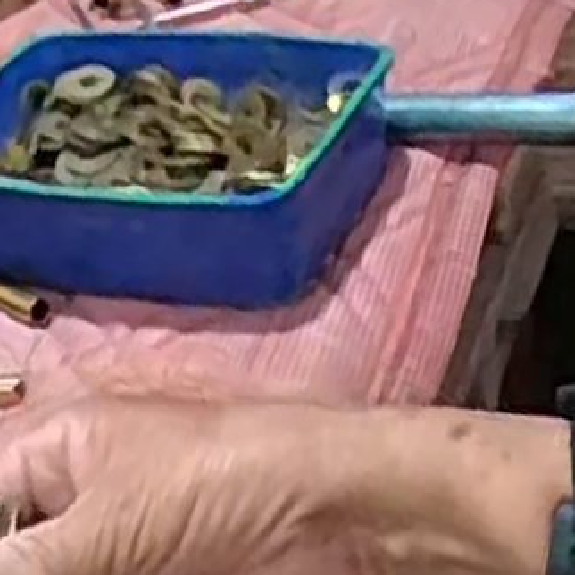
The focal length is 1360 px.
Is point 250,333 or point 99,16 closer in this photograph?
point 250,333

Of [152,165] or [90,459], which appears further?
[152,165]

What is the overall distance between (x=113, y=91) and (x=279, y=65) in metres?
0.090

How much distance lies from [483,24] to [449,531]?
438 millimetres

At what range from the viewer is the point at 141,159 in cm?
65.1

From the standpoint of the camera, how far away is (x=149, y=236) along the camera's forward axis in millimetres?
562

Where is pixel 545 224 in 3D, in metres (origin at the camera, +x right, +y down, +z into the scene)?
(0.173, -0.042, 0.899)

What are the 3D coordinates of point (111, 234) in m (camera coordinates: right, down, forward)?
(-0.073, -0.022, 0.573)

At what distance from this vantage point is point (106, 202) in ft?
1.831

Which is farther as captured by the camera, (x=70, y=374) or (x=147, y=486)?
(x=70, y=374)

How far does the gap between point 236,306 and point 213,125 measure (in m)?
0.122

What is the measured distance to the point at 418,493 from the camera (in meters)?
0.386

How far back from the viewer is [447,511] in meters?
0.385

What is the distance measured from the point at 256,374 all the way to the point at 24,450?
0.163 m

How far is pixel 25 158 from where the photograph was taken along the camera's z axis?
2.236 ft

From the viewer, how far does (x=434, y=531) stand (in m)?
0.386

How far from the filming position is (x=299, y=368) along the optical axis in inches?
21.81

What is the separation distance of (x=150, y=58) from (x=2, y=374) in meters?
0.197

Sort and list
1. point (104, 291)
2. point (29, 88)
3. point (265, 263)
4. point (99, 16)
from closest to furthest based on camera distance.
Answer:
point (265, 263) → point (104, 291) → point (29, 88) → point (99, 16)

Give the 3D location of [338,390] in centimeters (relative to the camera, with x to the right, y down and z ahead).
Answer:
(2.1, 4.1, 55.4)

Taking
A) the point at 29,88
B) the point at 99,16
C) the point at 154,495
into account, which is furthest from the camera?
the point at 99,16

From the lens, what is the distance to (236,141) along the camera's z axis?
0.652 meters

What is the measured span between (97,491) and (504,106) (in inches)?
12.36
